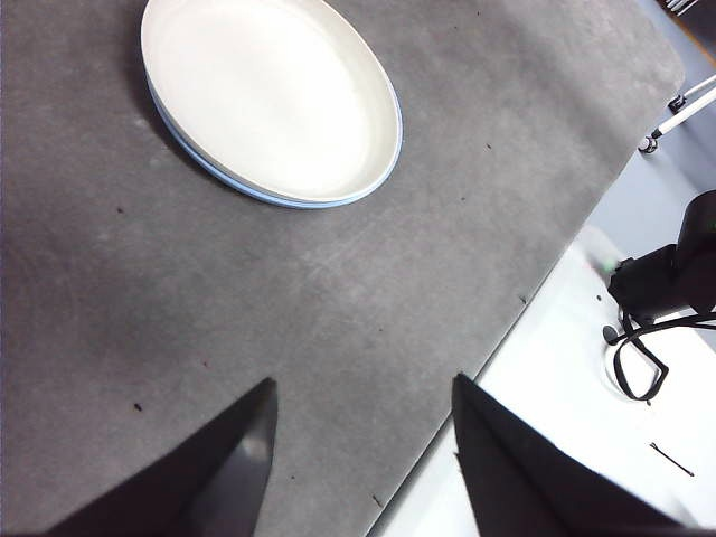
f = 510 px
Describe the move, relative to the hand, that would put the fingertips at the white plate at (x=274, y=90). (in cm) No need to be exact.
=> Should be 7cm left, 6cm up and 33cm forward.
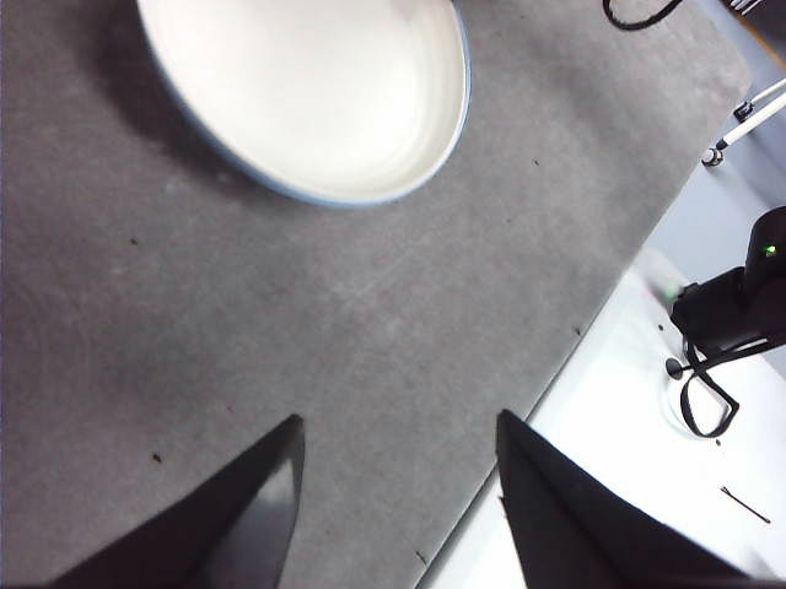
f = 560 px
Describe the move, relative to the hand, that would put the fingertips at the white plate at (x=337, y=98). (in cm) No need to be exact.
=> Should be 5cm left, 6cm up and 31cm forward.
